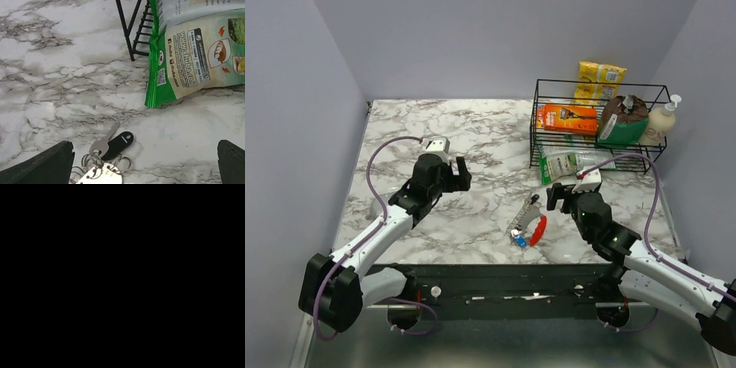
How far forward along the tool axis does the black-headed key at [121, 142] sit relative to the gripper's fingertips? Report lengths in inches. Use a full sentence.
For the fingertips to be even with the black-headed key at [121, 142], the arm must advance 3.7 inches.

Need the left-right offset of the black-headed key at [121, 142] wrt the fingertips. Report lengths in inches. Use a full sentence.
The side offset from the fingertips to the black-headed key at [121, 142] works out to 1.3 inches left.

